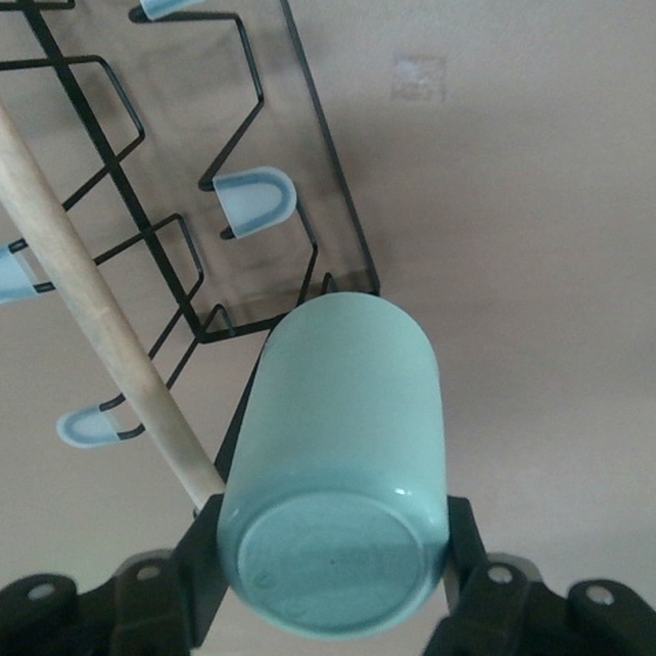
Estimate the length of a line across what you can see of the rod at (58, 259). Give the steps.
Physical size: about 1.3 cm
Edges: (43, 268), (83, 245)
Size in the image = sqrt((83 - 43)^2 + (268 - 245)^2) = 46 px
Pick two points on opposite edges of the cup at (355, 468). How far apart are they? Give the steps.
Physical size: about 5.5 cm
Edges: (238, 444), (445, 488)
Size in the image = sqrt((445 - 238)^2 + (488 - 444)^2) = 212 px
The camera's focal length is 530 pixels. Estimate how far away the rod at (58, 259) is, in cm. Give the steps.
Distance = focal length * physical size / size in the image = 530 * 1.3 / 46 = 15.0 cm
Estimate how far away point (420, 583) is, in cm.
13.0
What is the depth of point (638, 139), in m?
0.304
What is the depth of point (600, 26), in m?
0.277
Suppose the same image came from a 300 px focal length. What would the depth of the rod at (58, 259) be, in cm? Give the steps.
Distance = focal length * physical size / size in the image = 300 * 1.3 / 46 = 8.5 cm
